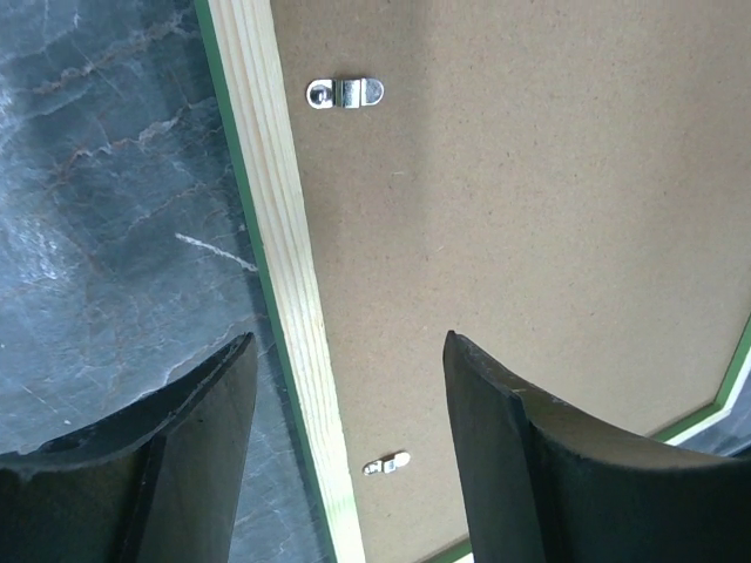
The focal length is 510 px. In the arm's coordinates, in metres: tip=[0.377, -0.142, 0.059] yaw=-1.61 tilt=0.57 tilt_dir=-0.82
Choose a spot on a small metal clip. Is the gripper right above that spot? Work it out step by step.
Small metal clip: at (358, 93)
Spot straight below the gripper: (314, 298)
Offset right in the image ≈ 0.018 m
Offset up in the image ≈ 0.065 m
Image right, in the arm's axes = (cos(yaw), sin(yaw)) = (cos(-1.61), sin(-1.61)) = (-0.039, -0.999)
Image up, in the arm's axes = (-sin(yaw), cos(yaw)) = (0.999, -0.039)
Move = offset right · image right + offset up · image up = 0.018 · (-0.039, -0.999) + 0.065 · (0.999, -0.039) = (0.064, -0.021) m
Target = tip + move = (0.377, -0.142) + (0.064, -0.021) = (0.441, -0.163) m
Distance to move = √(0.064² + (-0.021)²) = 0.067 m
Lined up (within 0.02 m)? 0.067 ≥ 0.02, so no
